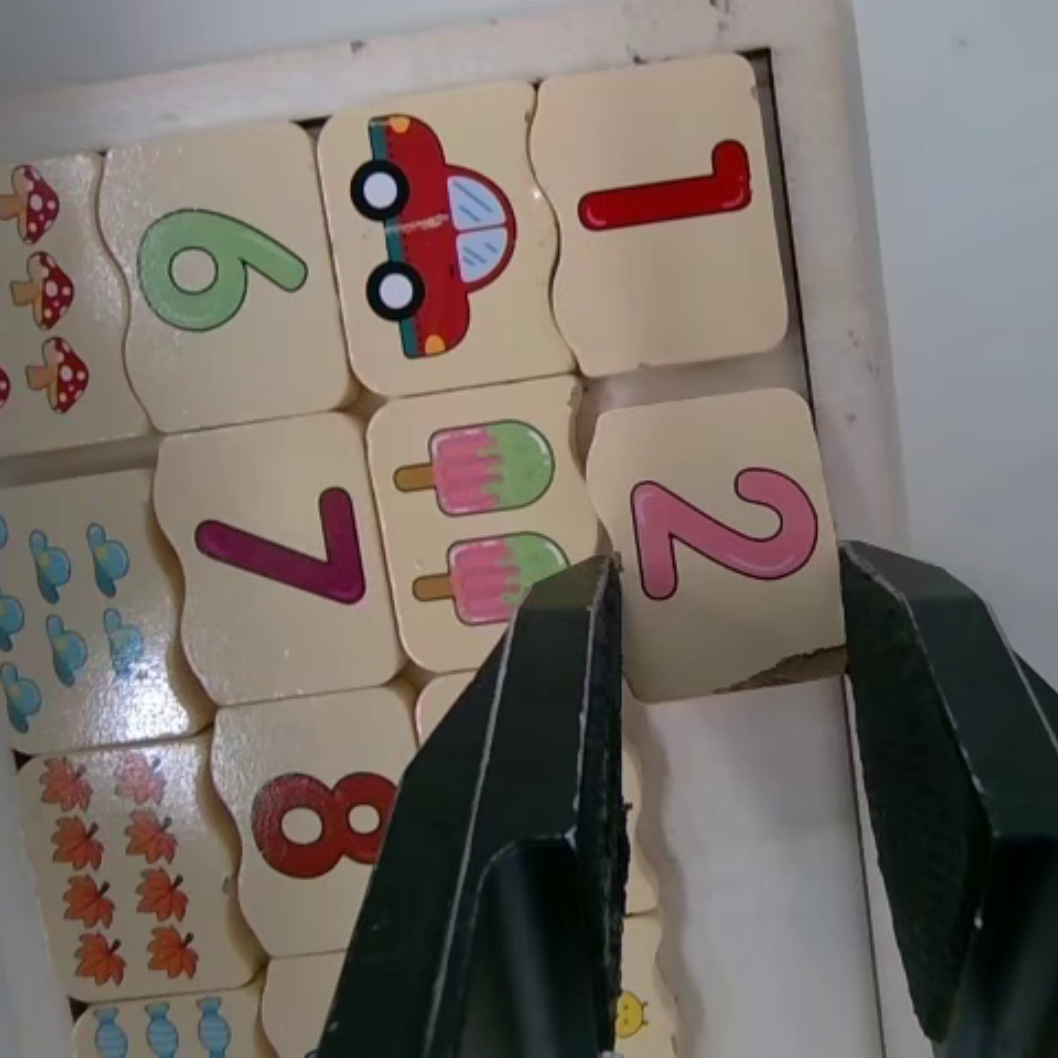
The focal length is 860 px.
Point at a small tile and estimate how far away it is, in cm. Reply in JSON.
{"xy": [212, 214], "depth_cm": 10.4}
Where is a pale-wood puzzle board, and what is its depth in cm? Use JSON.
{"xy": [825, 270], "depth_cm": 10.2}
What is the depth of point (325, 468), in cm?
10.7
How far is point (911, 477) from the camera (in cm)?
10.5
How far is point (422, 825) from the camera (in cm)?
6.2
